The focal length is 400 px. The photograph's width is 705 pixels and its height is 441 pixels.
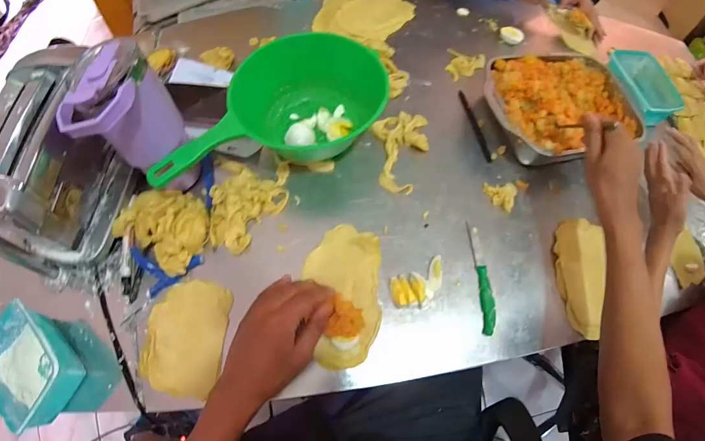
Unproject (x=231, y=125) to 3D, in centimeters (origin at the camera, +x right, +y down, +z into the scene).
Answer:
(-14.4, -11.7, 45.2)

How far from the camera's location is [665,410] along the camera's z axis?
9.93 inches

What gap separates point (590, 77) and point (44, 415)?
39.23 inches

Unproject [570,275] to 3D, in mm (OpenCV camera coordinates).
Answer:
(298, 66, 482)

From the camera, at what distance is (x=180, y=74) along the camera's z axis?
1.923 ft

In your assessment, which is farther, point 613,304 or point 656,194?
point 656,194

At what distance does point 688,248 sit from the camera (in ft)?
1.680

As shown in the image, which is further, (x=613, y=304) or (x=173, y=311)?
(x=173, y=311)

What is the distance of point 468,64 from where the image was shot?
625 mm

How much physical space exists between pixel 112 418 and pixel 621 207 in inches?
55.72

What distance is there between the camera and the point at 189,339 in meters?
0.445

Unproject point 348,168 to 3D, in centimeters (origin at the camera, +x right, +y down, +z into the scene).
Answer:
(-0.6, -7.2, 54.4)

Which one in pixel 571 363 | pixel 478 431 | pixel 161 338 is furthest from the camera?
pixel 571 363

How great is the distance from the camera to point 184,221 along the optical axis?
47.3 centimetres

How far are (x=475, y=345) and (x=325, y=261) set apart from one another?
0.215 metres

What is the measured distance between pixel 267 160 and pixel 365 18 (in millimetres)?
323

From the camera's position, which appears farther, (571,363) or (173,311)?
(571,363)

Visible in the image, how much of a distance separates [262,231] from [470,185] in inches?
11.44

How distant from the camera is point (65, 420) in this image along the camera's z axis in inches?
37.41

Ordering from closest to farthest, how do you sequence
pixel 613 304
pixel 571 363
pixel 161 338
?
pixel 613 304 → pixel 161 338 → pixel 571 363

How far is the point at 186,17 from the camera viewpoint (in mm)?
822

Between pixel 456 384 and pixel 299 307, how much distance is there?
35.2 cm

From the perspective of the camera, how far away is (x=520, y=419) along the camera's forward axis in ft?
1.510
